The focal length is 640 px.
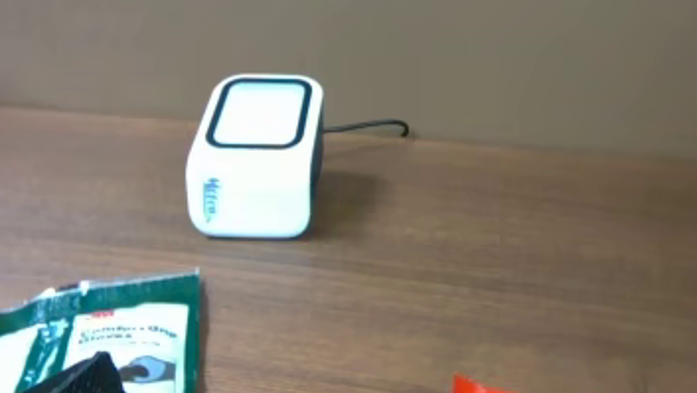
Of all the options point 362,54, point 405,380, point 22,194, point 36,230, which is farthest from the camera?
point 362,54

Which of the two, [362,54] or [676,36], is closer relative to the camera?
[676,36]

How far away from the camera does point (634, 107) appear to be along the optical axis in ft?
1.85

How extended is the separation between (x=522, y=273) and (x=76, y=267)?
0.30 metres

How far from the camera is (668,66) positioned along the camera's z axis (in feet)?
1.76

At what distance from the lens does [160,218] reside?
516mm

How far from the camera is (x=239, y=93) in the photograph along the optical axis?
1.702 feet

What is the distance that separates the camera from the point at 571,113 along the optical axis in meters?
0.58

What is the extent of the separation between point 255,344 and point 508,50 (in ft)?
1.15

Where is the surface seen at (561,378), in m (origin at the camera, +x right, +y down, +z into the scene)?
(0.117, 0.099, 0.344)

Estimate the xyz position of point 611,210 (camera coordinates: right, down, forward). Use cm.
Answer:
(21.2, 1.1, 49.6)

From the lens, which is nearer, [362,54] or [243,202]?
[243,202]

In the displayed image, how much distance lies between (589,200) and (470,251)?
0.422 feet

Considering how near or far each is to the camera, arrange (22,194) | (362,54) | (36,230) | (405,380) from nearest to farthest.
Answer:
(405,380)
(36,230)
(22,194)
(362,54)

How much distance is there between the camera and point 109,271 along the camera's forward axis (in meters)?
0.46

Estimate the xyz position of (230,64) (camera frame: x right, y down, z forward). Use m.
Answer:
(-0.116, -0.133, 0.654)

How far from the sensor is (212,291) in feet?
1.41

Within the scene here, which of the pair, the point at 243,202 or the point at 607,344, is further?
the point at 243,202

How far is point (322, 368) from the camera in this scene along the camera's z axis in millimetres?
365

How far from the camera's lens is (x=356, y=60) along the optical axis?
617mm

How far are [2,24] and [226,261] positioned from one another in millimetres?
429

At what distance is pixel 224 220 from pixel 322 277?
0.09 meters
